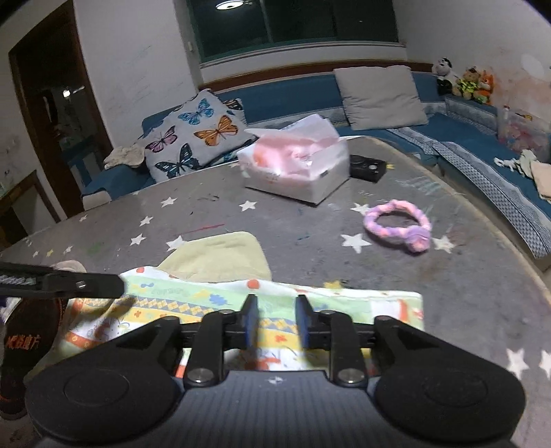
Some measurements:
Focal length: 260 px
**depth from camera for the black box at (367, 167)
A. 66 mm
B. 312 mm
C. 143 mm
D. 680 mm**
B. 312 mm

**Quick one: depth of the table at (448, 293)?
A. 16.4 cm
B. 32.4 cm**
A. 16.4 cm

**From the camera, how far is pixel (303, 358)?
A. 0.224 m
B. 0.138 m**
B. 0.138 m

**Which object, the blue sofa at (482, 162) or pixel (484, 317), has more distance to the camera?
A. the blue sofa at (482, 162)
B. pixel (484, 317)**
A. the blue sofa at (482, 162)

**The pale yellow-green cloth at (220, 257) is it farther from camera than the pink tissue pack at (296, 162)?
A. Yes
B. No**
B. No

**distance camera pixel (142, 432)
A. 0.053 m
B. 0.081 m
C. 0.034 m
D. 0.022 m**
C. 0.034 m

